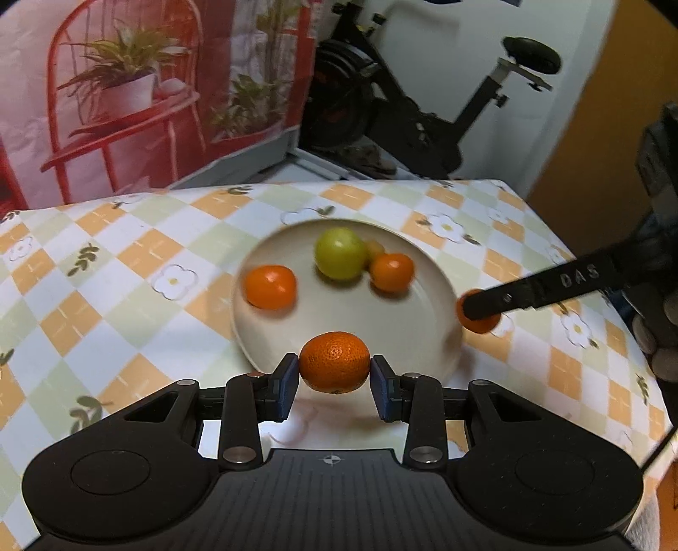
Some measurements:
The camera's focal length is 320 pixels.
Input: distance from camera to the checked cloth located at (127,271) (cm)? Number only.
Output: 26.0
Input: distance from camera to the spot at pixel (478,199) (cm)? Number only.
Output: 46.5
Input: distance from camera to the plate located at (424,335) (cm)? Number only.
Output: 27.1
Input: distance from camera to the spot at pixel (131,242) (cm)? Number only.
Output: 28.4
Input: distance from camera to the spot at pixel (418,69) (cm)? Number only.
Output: 110.7
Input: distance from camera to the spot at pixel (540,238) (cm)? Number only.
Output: 43.0
